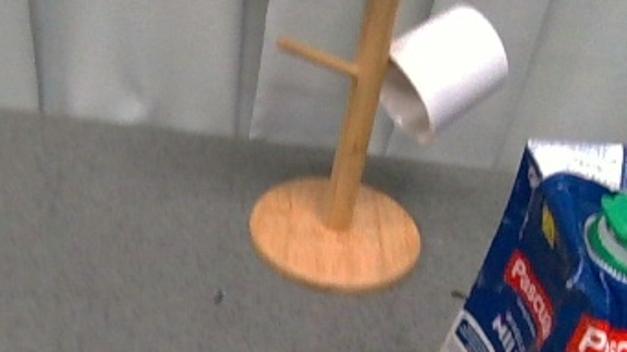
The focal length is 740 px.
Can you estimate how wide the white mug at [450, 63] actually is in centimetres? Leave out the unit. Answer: 6.3
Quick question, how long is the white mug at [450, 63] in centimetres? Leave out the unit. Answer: 9.3
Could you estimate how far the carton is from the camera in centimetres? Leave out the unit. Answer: 25.1
